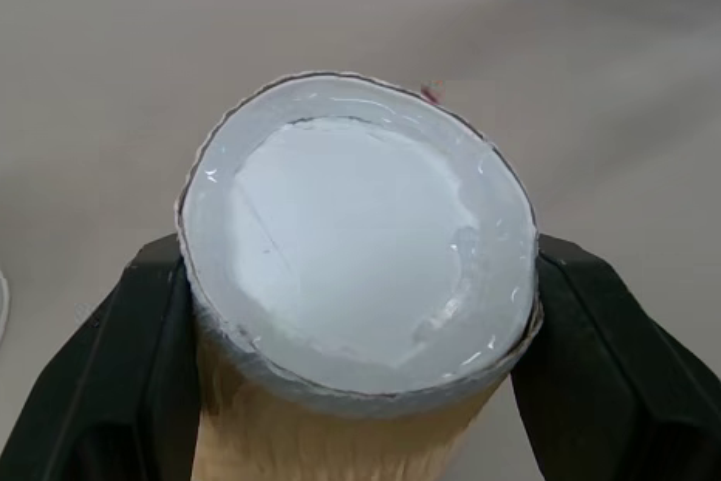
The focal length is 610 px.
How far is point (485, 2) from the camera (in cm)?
30.5
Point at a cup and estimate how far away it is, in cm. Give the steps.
Position in the image: (356, 231)
Opposite edges: (199, 326), (539, 310)
Size in the image = sqrt((539 - 199)^2 + (326 - 310)^2) = 340 px
Actual size: about 4.3 cm
Distance = focal length * actual size / size in the image = 610 * 4.3 / 340 = 7.7 cm
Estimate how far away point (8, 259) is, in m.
0.196
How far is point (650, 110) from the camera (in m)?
0.256
